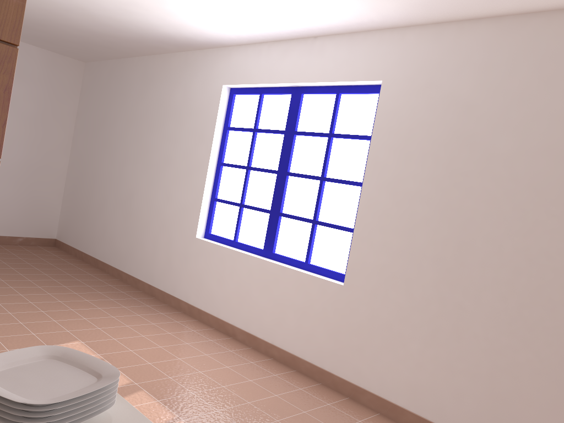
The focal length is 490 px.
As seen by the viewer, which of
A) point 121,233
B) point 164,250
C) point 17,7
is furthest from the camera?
point 121,233

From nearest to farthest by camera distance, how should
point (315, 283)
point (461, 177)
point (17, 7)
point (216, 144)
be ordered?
point (17, 7) → point (461, 177) → point (315, 283) → point (216, 144)

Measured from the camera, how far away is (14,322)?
351cm

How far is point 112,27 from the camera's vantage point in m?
4.58

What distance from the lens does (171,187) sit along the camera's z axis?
16.1 feet

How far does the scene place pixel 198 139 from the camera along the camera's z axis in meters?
4.68

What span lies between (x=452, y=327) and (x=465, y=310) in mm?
129

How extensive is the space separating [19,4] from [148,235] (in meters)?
3.58

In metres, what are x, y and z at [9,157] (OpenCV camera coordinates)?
(-3.37, -0.66, 6.04)

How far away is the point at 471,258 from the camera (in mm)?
2813

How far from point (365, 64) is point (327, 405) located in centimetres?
230

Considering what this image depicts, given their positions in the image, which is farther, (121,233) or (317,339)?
(121,233)

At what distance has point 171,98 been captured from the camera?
5.05 m

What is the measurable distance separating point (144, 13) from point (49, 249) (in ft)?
12.0

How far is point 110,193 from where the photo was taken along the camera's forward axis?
18.8ft

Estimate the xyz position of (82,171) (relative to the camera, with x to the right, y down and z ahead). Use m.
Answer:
(-2.55, -0.51, 6.26)

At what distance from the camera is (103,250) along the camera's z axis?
5.71m

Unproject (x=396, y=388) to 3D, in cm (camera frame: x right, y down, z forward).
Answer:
(71, 111, 305)

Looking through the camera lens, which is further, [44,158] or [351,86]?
[44,158]

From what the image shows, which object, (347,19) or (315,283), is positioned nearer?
(347,19)

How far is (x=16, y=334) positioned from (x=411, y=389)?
2.62 meters

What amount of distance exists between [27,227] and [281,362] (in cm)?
432

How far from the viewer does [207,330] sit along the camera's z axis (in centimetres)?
416
